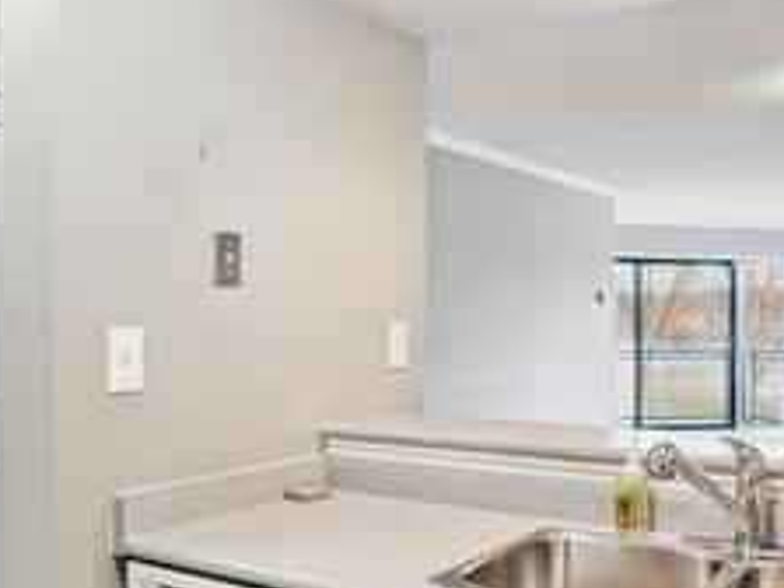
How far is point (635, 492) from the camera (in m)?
1.66
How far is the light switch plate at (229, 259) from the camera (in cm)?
180.9
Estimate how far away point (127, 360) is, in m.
1.61
